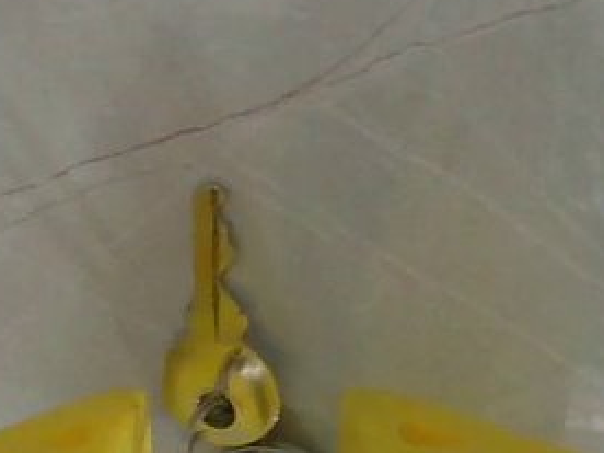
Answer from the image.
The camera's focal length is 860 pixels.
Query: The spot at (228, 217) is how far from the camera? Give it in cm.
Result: About 8.9 cm.
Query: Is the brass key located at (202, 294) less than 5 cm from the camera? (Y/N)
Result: N.
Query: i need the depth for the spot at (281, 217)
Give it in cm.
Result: About 8.9 cm.
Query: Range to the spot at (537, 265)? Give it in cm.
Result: About 8.9 cm.
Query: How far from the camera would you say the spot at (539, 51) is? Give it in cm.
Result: About 7.9 cm.
